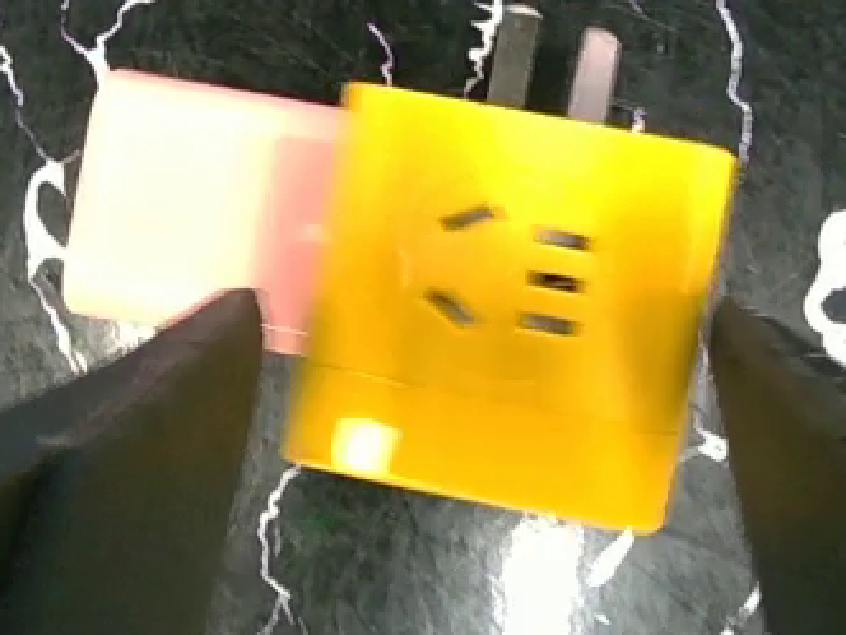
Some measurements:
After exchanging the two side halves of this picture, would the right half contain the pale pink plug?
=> yes
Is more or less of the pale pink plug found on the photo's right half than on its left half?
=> less
